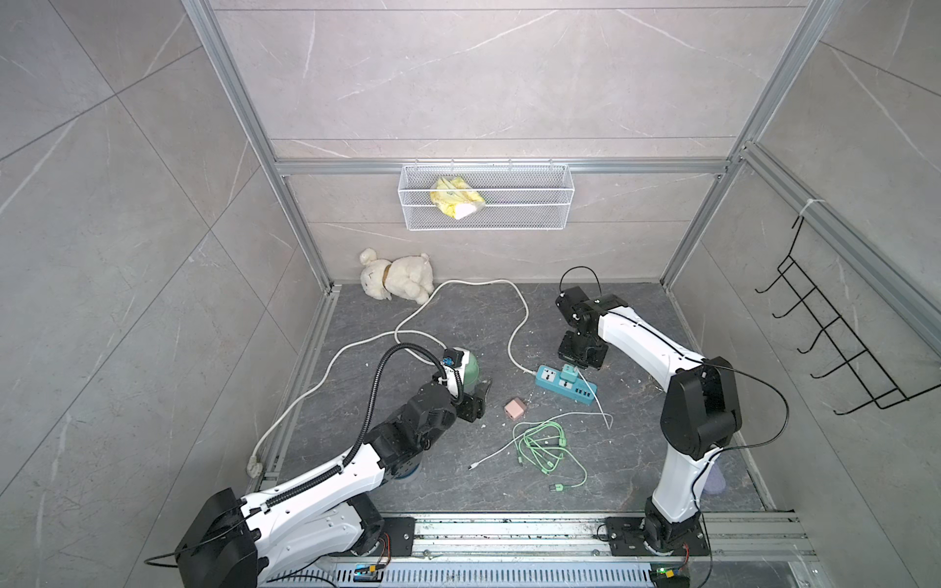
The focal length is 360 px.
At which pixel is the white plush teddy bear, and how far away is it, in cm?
(406, 277), 112.3 cm
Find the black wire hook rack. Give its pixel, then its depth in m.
(884, 393), 0.593 m
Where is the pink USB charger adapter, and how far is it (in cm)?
(514, 408), 92.0 cm
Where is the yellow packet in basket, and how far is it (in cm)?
(454, 196), 86.6 cm
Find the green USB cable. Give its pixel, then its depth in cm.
(539, 446), 82.2 cm
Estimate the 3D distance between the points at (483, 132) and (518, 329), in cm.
55.5
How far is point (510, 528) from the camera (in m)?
0.77
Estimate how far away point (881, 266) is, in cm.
58.8
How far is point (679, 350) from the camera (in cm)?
55.1
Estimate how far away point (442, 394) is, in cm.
59.4
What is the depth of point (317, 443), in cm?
88.8
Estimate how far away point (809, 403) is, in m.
0.75
